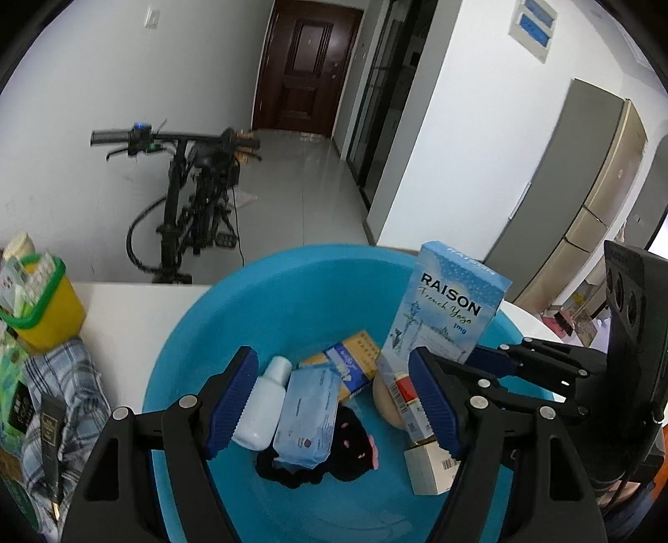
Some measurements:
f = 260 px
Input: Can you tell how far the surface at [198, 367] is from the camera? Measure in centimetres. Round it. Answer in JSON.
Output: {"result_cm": 15}
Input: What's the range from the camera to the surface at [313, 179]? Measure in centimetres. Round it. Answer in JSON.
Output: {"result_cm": 230}
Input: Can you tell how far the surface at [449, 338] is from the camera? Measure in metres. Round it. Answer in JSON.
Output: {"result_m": 0.14}
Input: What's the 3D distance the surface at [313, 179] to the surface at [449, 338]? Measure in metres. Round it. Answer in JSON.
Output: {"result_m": 2.39}
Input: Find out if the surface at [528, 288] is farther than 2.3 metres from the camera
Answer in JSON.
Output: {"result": false}
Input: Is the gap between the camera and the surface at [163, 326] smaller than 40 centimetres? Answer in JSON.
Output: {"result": true}
